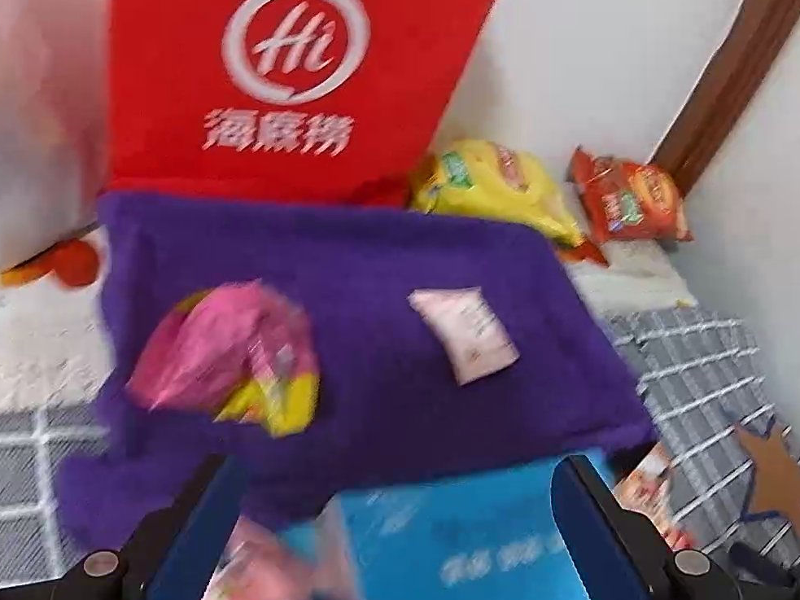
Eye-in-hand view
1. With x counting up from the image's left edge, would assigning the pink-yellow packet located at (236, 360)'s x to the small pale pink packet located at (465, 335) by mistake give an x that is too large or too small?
Too small.
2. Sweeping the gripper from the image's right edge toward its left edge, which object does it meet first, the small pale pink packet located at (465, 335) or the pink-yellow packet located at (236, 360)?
The small pale pink packet.
